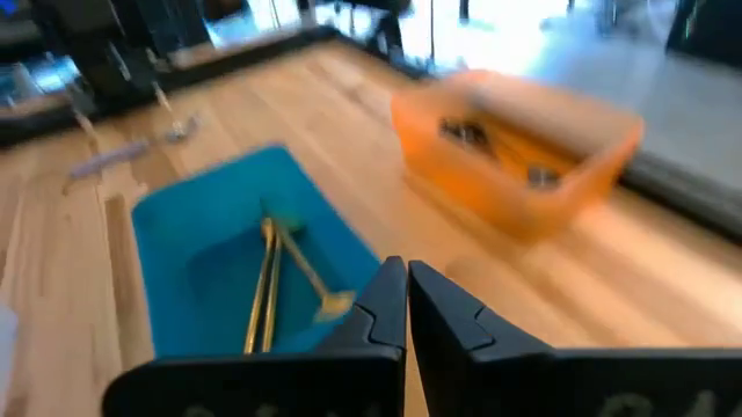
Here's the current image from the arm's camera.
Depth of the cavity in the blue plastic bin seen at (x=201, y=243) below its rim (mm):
64
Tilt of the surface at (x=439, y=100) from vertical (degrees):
14
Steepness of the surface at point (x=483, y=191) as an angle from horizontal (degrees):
84
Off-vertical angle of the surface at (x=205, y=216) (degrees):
7
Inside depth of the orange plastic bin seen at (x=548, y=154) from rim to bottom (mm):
61
